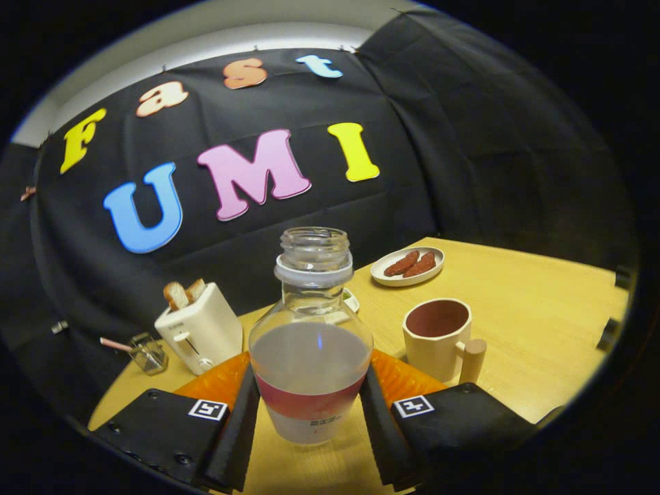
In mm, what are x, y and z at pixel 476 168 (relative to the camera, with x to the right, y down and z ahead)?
(678, -420, 810)

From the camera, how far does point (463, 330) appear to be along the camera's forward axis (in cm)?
18.4

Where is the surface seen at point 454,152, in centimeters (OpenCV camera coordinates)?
(59.7, -51.7, 85.6)

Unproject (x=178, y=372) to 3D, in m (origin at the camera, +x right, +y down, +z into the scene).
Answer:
(-0.342, 0.328, 0.350)

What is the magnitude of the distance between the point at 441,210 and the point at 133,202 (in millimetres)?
1335

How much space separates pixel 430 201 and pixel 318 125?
655 millimetres

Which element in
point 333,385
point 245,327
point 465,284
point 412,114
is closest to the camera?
point 333,385

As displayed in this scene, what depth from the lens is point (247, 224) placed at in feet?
2.329

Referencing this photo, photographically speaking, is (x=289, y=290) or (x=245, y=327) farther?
(x=245, y=327)

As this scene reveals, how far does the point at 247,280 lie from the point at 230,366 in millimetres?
647

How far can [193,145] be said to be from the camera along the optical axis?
0.630 meters

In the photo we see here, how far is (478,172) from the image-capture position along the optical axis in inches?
31.95

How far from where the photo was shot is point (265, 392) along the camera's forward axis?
9.2cm

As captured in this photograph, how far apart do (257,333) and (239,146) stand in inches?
31.92

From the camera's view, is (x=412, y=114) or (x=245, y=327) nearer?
(x=245, y=327)

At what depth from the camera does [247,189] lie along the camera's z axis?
0.707m

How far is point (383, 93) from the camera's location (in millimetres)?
941

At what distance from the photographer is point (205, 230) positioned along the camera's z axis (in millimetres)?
659

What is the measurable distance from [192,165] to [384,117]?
35.84 inches

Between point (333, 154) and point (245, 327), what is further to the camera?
point (333, 154)

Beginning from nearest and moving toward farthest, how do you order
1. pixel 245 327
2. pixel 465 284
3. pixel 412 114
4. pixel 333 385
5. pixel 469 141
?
pixel 333 385 < pixel 465 284 < pixel 245 327 < pixel 469 141 < pixel 412 114

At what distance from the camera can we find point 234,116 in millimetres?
681

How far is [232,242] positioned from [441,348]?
680 mm
